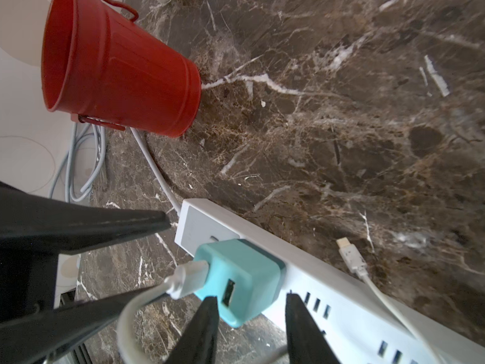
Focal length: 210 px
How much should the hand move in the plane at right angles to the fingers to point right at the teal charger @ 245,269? Left 0.004 metres, then up 0.001 metres
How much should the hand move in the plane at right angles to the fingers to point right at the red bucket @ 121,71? Left 0.111 metres, then up 0.090 metres
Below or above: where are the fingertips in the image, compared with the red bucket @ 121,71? Below
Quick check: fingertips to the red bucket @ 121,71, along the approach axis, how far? 0.134 metres
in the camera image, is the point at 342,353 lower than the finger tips Yes
